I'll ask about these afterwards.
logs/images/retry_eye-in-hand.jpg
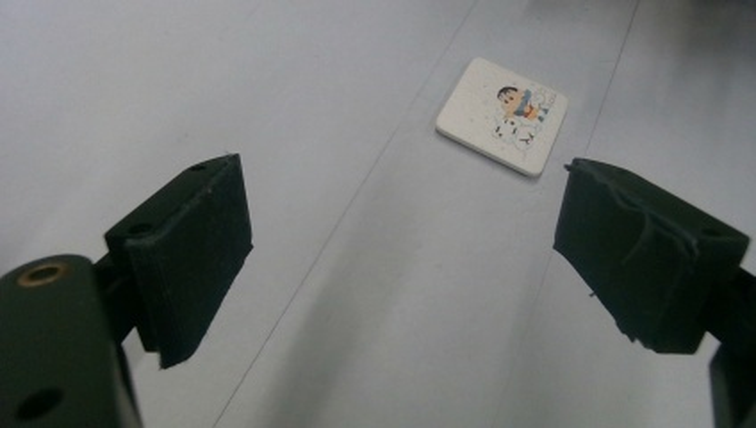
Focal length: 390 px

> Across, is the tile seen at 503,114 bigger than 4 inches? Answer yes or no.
no
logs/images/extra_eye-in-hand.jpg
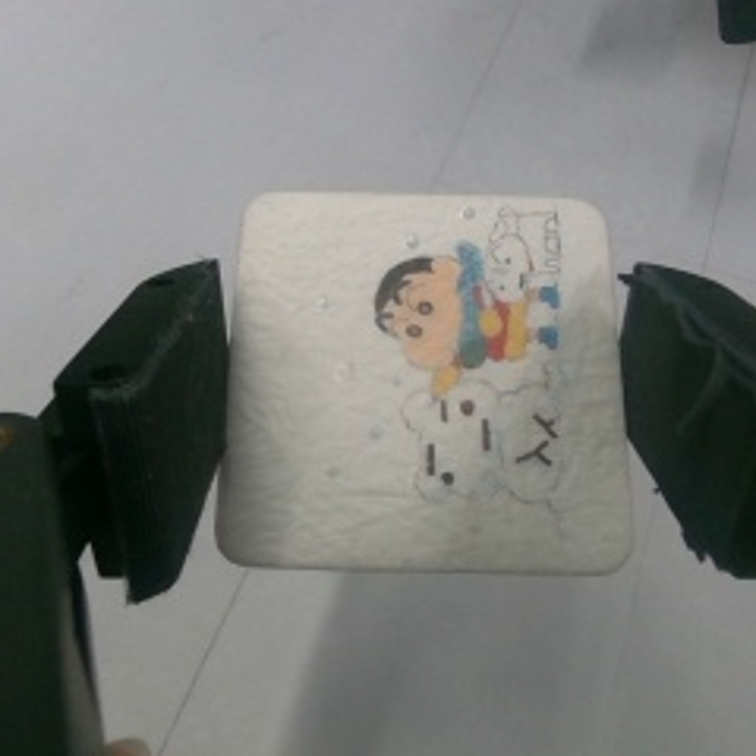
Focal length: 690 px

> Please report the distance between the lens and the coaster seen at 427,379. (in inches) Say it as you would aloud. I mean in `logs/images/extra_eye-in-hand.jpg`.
four inches
